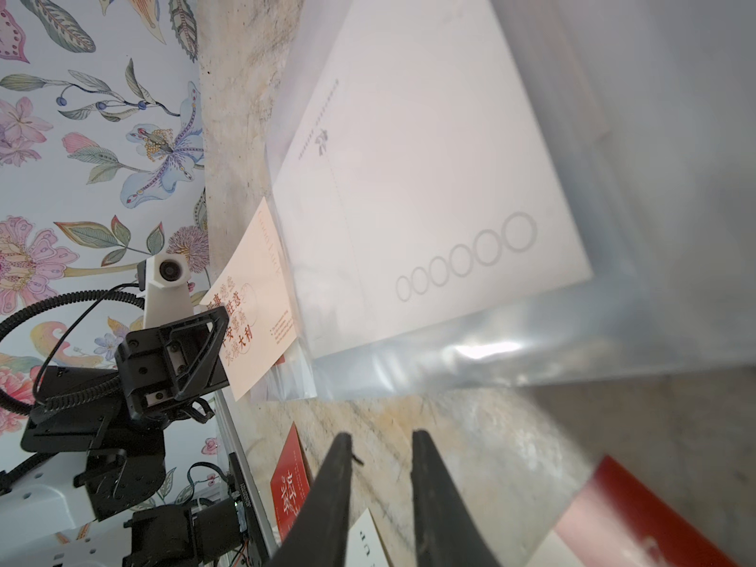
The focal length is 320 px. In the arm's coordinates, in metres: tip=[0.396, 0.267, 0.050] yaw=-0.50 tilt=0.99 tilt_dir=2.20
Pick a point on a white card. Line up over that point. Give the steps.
White card: at (427, 222)
Where the gripper would land: (463, 416)
Offset right in the image: about -0.003 m
Offset up in the image: about 0.064 m
Image right, in the arm's axes = (cos(yaw), sin(yaw)) = (cos(-0.50), sin(-0.50)) = (0.878, -0.479)
Image up, in the arm's axes = (-sin(yaw), cos(yaw)) = (0.479, 0.878)
Move = offset right * image right + offset up * image up = -0.003 * (0.878, -0.479) + 0.064 * (0.479, 0.878) = (0.028, 0.058) m
Target = tip + move = (0.396, 0.267) + (0.028, 0.058) = (0.424, 0.325) m
Distance to move = sqrt(0.028^2 + 0.058^2) = 0.064 m
Lined up to begin with (within 0.02 m)? 0.064 >= 0.02, so no
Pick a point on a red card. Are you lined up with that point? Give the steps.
Red card: at (287, 482)
Where the gripper would land: (463, 416)
Offset right in the image: about -0.209 m
Offset up in the image: about -0.154 m
Image right, in the arm's axes = (cos(yaw), sin(yaw)) = (cos(-0.50), sin(-0.50)) = (0.878, -0.479)
Image up, in the arm's axes = (-sin(yaw), cos(yaw)) = (0.479, 0.878)
Move = offset right * image right + offset up * image up = -0.209 * (0.878, -0.479) + (-0.154) * (0.479, 0.878) = (-0.257, -0.035) m
Target = tip + move = (0.396, 0.267) + (-0.257, -0.035) = (0.139, 0.232) m
Distance to move = sqrt((-0.257)^2 + (-0.035)^2) = 0.259 m
Lined up (within 0.02 m)? 0.259 >= 0.02, so no
